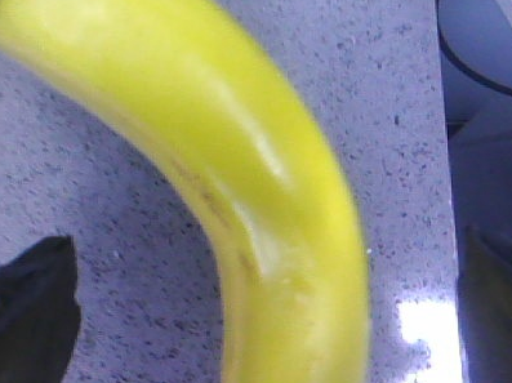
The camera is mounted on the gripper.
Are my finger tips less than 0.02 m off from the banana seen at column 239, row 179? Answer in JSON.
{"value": false}

